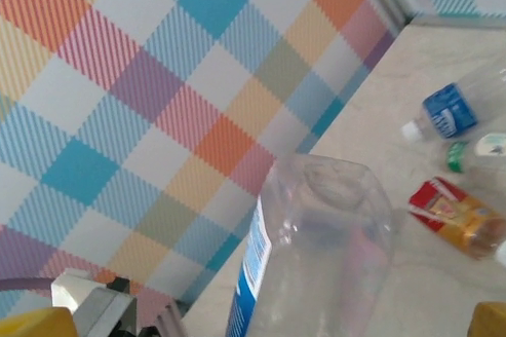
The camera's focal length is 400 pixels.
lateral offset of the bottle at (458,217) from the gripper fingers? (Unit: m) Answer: Right by 0.20 m.
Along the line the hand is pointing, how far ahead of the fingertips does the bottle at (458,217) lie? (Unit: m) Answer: 0.30 m.
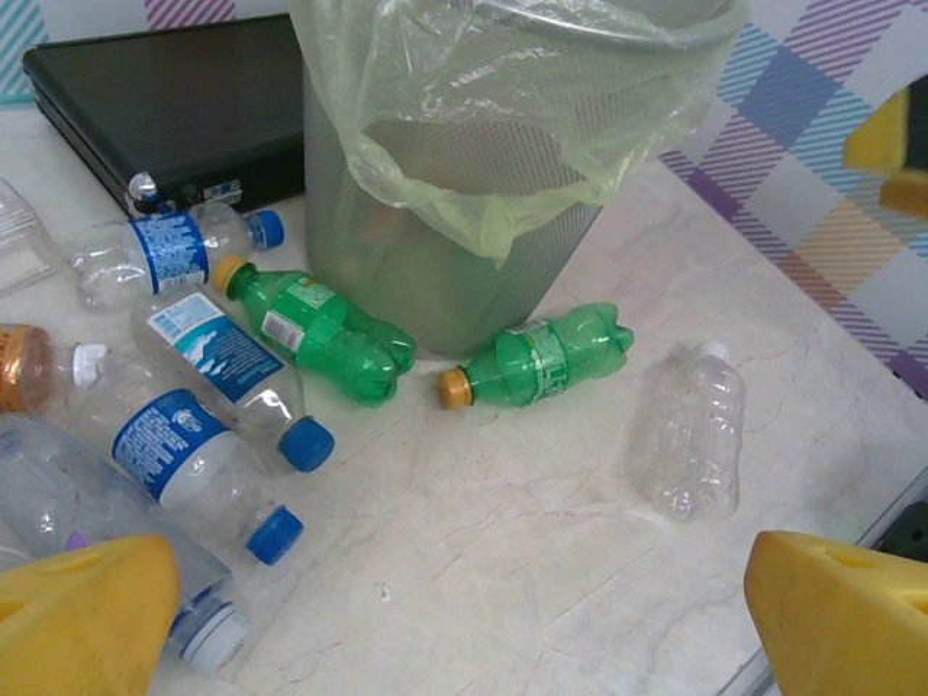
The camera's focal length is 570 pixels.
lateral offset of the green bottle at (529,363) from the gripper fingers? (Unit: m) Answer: Right by 0.05 m.
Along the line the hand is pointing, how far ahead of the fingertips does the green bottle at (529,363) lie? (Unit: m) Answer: 0.31 m.
